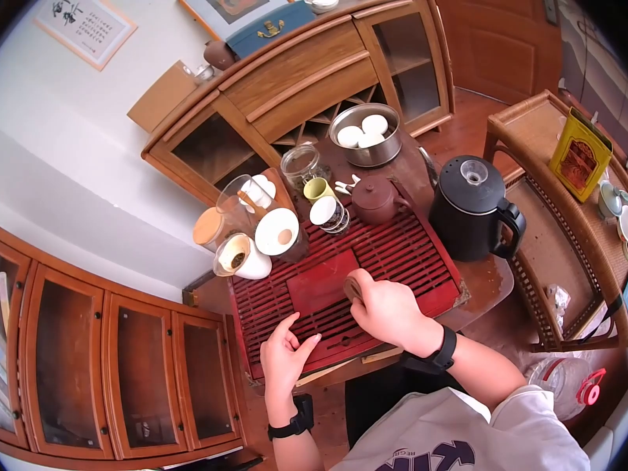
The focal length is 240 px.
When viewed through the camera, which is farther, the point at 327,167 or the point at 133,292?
the point at 133,292

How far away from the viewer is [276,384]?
1.044 ft

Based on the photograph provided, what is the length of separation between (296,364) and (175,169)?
95.8 cm

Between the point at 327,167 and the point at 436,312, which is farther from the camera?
the point at 327,167

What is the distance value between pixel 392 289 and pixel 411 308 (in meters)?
0.04

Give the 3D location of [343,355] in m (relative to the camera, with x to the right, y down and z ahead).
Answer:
(0.049, 0.193, 0.355)

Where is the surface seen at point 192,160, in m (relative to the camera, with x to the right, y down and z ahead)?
(-0.667, -0.429, 1.171)

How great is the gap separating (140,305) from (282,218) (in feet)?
2.96

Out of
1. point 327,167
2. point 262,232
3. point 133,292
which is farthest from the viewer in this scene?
point 133,292

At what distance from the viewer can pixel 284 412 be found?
0.987 ft

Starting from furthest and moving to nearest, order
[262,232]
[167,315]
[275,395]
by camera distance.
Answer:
[167,315] > [262,232] > [275,395]

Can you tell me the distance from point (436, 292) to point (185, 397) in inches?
43.71

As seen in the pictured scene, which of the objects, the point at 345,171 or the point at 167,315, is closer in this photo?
the point at 345,171

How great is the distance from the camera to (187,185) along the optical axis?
1.00 m

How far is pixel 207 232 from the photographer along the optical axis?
527 millimetres

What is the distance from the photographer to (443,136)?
125.9 centimetres

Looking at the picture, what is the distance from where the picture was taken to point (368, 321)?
30.1cm

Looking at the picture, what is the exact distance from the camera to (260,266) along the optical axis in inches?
17.26

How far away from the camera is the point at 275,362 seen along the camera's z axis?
1.100ft

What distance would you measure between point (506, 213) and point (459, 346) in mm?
185

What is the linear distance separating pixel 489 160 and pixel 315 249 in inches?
23.13

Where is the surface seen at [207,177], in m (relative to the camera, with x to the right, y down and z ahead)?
(-0.531, -0.301, 1.108)

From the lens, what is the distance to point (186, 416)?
74.5 centimetres
